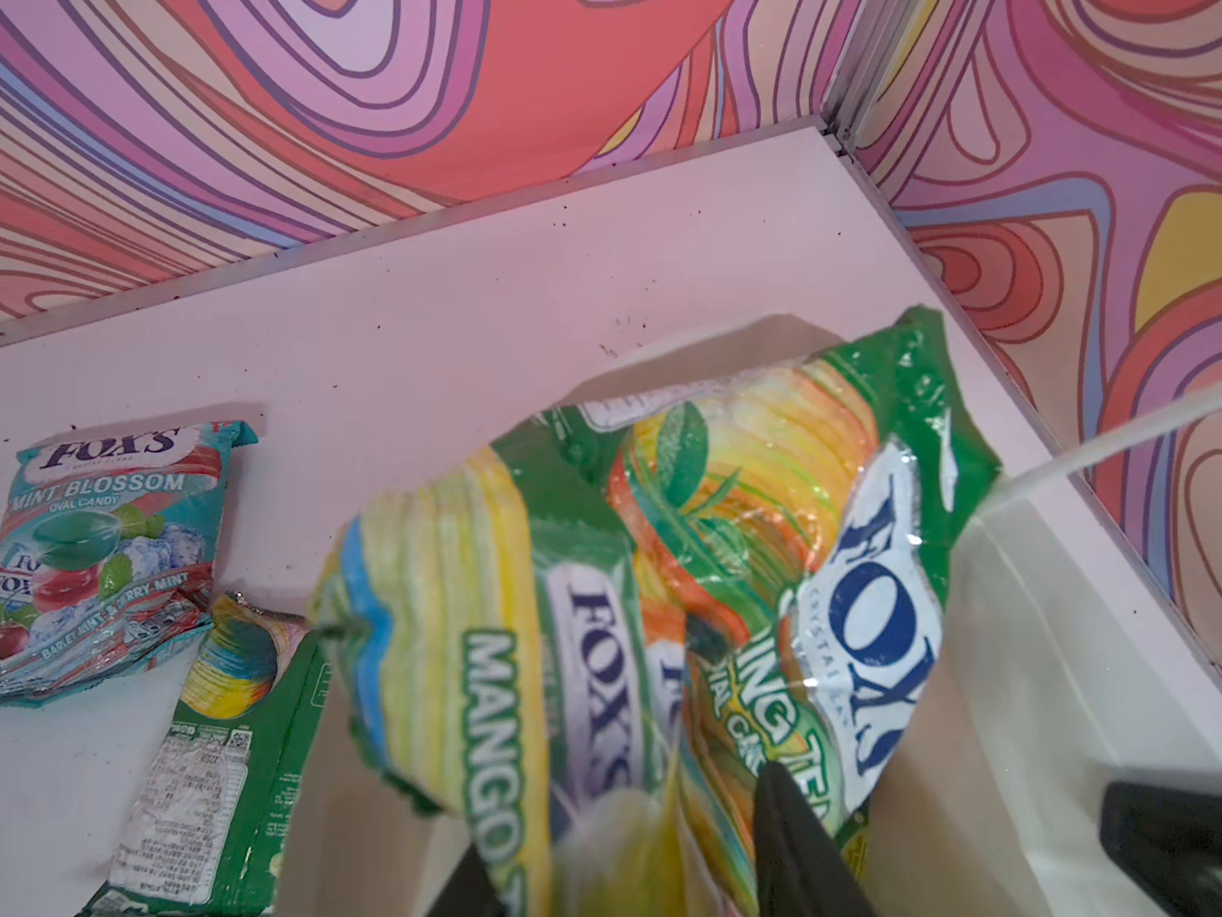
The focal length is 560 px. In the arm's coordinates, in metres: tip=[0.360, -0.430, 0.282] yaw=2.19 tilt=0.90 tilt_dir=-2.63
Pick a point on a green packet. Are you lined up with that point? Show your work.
Green packet: at (196, 865)
Spot straight below the gripper: (637, 807)
Offset right in the picture ≈ -0.182 m
Offset up in the picture ≈ -0.037 m
Picture right, in the arm's axes = (cos(yaw), sin(yaw)) = (cos(2.19), sin(2.19)) = (-0.580, 0.814)
Picture up, in the arm's axes = (-sin(yaw), cos(yaw)) = (-0.814, -0.580)
Move = offset right × picture right + offset up × picture up = -0.182 × (-0.580, 0.814) + (-0.037) × (-0.814, -0.580) = (0.136, -0.127) m
Target = tip + move = (0.360, -0.430) + (0.136, -0.127) = (0.496, -0.557) m
Distance to move = √(0.136² + (-0.127)²) = 0.186 m
Lined up (within 0.02 m)? 0.186 ≥ 0.02, so no
